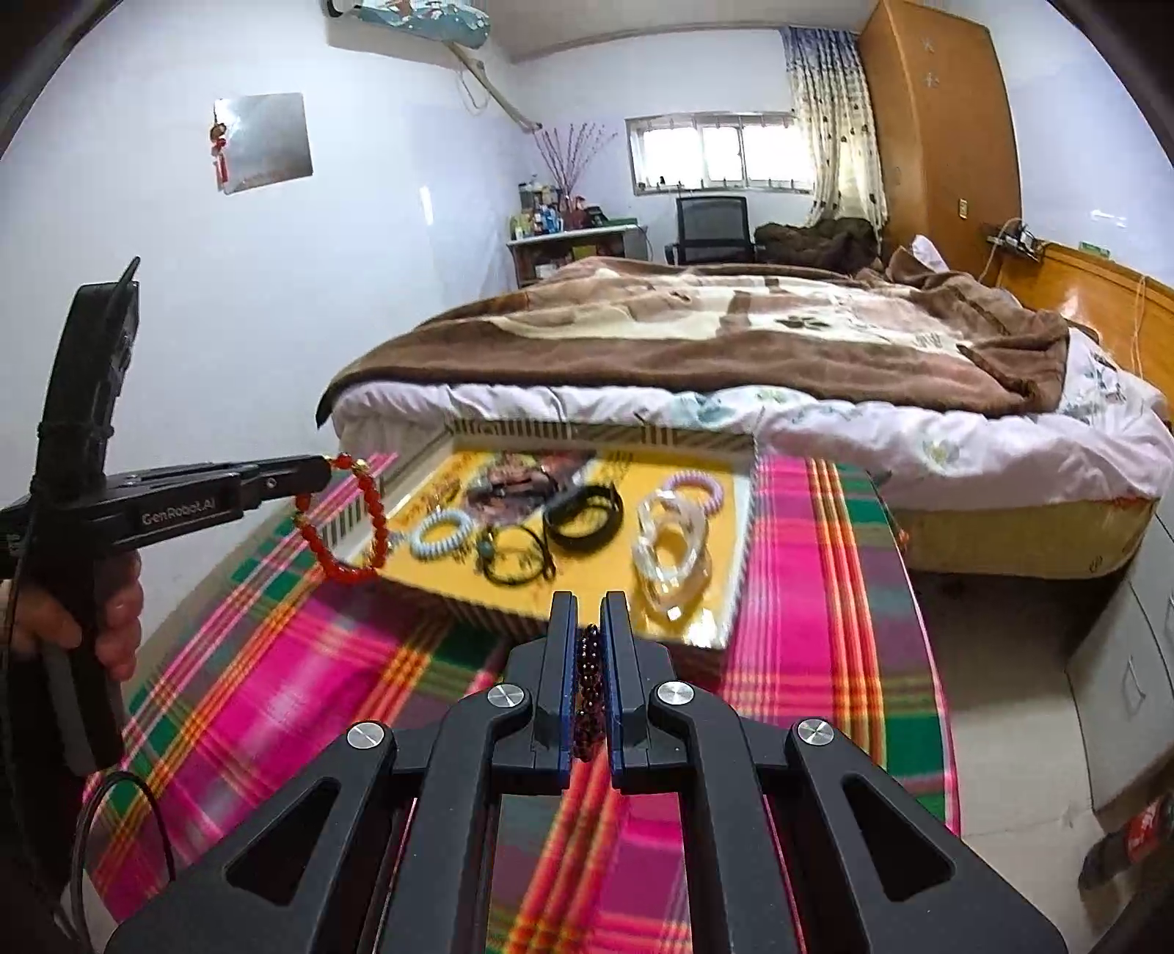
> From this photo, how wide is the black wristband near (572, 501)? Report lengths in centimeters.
6.0 centimeters.
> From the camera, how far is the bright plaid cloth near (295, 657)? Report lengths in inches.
10.6 inches.
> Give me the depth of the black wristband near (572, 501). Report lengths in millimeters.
356 millimeters.
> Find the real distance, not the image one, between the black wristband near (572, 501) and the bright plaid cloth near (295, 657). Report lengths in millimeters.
251 millimeters.
